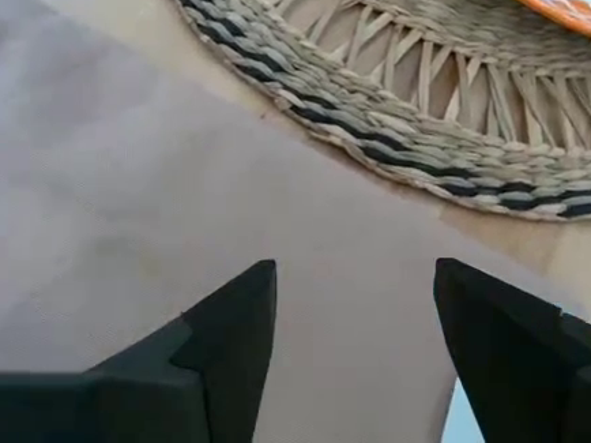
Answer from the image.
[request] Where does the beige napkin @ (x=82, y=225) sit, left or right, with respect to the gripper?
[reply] Left
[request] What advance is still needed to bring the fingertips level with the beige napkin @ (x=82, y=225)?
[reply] ~0.024 m
